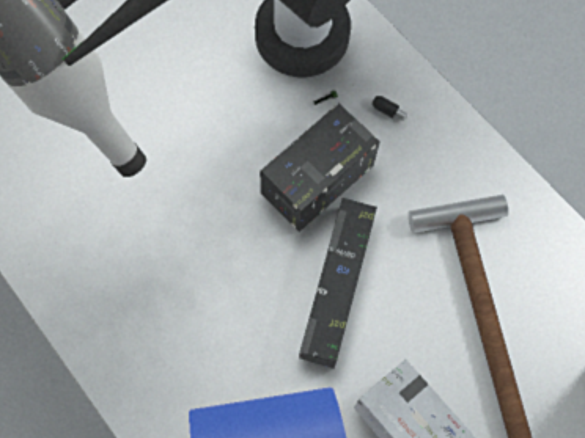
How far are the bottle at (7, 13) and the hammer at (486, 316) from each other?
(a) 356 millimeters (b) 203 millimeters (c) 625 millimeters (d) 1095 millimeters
(c) 625 millimeters
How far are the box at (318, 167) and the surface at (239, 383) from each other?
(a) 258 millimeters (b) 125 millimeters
(a) 258 millimeters
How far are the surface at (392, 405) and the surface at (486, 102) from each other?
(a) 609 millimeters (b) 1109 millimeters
(b) 1109 millimeters
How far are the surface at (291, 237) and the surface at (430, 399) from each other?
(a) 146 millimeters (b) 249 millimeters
(b) 249 millimeters
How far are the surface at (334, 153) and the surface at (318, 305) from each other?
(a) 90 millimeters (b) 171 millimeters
(b) 171 millimeters
